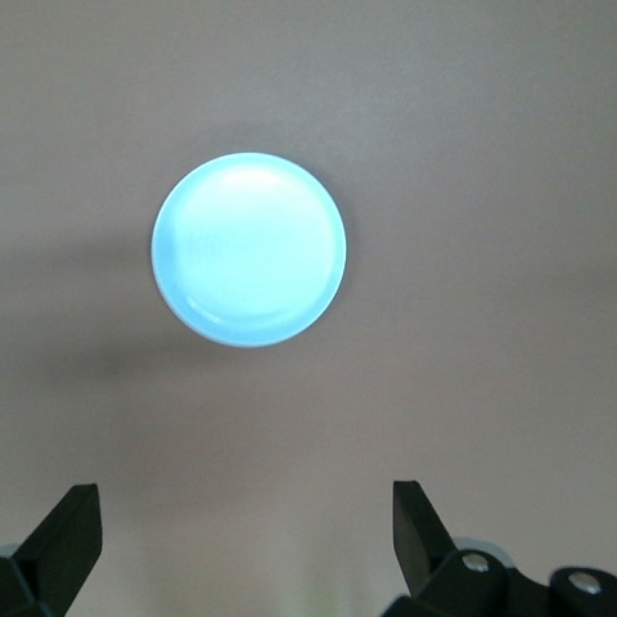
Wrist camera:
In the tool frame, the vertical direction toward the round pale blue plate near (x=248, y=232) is up.
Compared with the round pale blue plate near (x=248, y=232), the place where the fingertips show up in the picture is lower.
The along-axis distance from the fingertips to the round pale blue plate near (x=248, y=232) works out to 337 mm.
